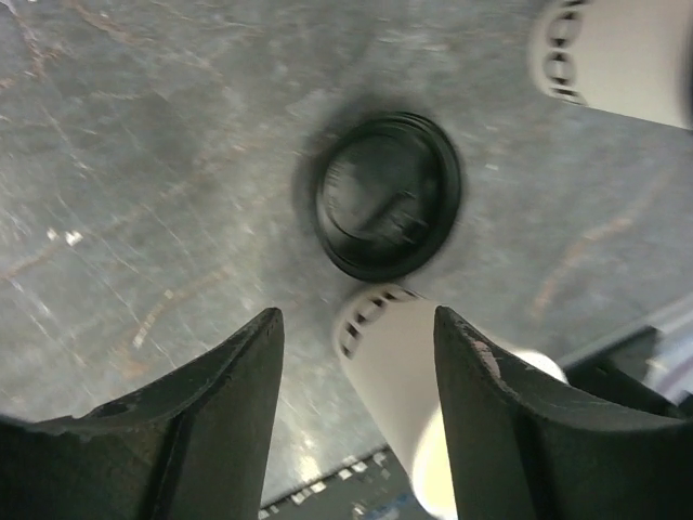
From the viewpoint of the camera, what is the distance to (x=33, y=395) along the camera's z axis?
22.1cm

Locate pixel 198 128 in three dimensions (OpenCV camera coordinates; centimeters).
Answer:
(-6.6, -5.9, 21.2)

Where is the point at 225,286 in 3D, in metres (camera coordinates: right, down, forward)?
(-0.063, 0.014, 0.245)

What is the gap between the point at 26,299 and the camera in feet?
0.675

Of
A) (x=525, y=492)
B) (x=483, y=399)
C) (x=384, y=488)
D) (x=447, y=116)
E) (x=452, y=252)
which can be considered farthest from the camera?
(x=384, y=488)

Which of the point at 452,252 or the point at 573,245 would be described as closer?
the point at 452,252

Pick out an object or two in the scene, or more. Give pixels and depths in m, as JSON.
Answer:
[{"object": "open cup", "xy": [405, 379], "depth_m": 0.211}, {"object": "loose lid", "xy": [389, 194], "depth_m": 0.268}]

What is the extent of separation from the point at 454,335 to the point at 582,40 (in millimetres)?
209

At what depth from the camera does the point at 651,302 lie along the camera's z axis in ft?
1.491

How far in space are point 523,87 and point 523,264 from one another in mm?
128

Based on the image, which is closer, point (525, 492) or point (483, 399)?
point (525, 492)

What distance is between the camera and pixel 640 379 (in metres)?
0.480

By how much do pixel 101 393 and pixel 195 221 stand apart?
0.325ft

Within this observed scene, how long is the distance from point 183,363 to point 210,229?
7.5 cm

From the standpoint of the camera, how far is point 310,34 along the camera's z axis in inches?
8.61

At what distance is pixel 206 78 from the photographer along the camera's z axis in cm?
20.6

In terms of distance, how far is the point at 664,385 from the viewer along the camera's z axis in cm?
53.9

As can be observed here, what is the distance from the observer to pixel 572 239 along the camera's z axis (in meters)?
0.362
